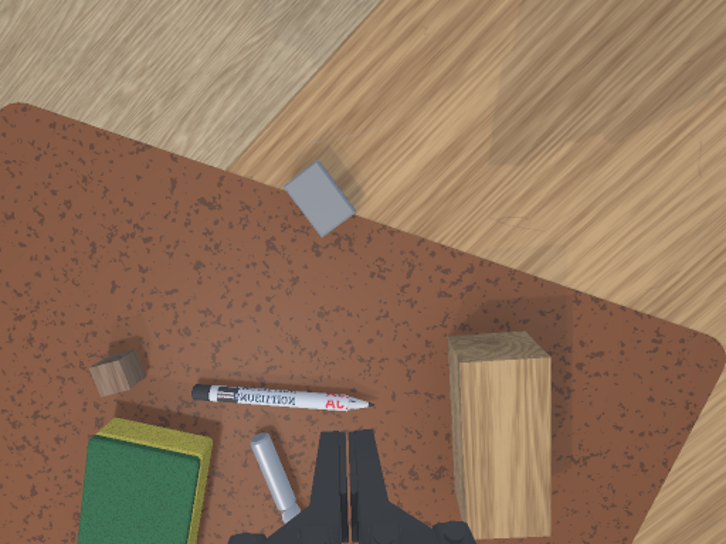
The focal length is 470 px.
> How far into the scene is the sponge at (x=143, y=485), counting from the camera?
about 0.274 m
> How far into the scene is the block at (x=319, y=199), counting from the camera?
about 0.252 m
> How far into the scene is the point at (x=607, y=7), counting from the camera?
about 0.242 m
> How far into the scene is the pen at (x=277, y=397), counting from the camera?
about 0.280 m
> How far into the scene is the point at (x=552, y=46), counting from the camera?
about 0.246 m
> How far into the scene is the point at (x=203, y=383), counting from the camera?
about 0.290 m
